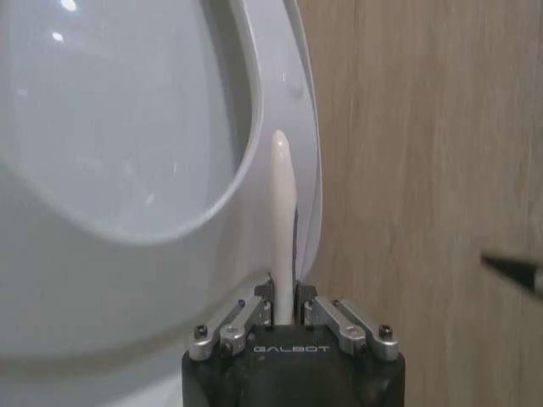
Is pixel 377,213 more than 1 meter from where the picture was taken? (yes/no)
No
